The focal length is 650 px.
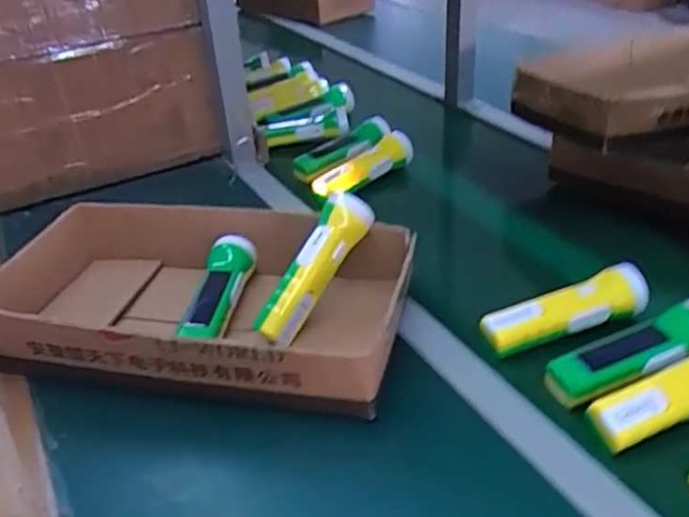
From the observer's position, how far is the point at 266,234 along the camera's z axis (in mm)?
748

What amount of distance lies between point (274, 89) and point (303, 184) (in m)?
0.389

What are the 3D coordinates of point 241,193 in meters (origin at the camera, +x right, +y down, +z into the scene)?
(-0.159, -0.100, 0.999)

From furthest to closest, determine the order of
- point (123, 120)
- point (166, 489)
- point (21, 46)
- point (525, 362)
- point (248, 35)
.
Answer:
point (248, 35) → point (123, 120) → point (21, 46) → point (525, 362) → point (166, 489)

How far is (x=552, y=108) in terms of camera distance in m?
0.908

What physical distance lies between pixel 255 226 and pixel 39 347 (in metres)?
0.254

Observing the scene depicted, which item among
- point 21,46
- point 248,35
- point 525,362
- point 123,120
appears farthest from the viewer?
point 248,35

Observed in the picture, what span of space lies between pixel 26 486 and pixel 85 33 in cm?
62.6

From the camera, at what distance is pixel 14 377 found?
0.662 meters

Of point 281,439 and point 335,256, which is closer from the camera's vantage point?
point 281,439

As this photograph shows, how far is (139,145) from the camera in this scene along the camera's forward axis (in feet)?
3.305

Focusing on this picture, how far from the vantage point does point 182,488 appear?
1.764ft

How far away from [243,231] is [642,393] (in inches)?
17.64

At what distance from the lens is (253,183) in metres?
1.025

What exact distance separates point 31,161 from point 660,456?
93.7 centimetres

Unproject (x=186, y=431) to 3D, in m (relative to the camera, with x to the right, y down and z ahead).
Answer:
(-0.141, 0.155, 0.579)

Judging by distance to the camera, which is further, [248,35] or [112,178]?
[248,35]

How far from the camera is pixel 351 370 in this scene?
534 mm

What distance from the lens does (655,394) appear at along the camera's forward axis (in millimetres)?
534

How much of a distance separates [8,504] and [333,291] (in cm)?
35.7

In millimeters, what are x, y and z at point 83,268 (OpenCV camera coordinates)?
(-325, 12, 811)

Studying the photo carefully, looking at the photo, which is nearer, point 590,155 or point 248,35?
point 590,155

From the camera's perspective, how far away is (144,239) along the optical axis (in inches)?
31.07
